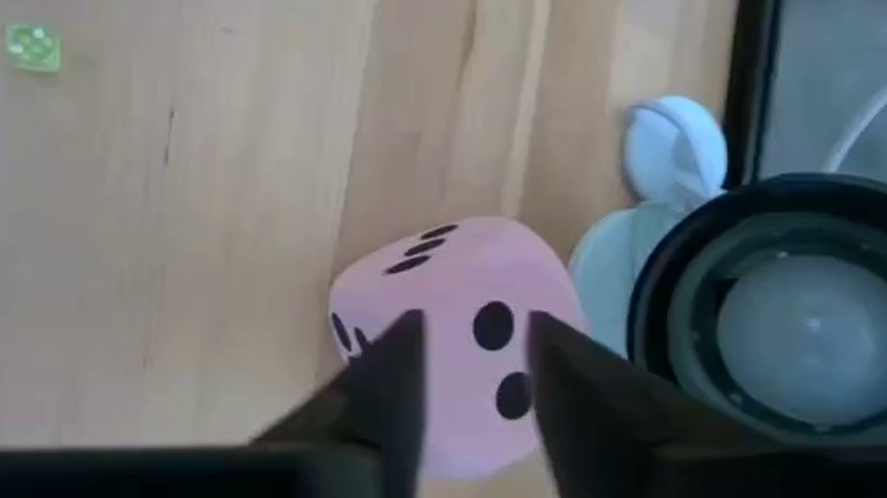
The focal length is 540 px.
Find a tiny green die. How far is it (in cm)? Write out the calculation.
Pixel: (34, 47)
Opposite edges: (33, 25), (33, 72)
Size in pixels = 72 - 25 = 47 px
True size ≈ 1.7 cm
Depth = focal length · true size / size in pixels = 540 · 1.7 / 47 = 19.5 cm
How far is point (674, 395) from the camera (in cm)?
7.0
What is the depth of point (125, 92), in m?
0.207
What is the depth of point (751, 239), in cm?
18.5
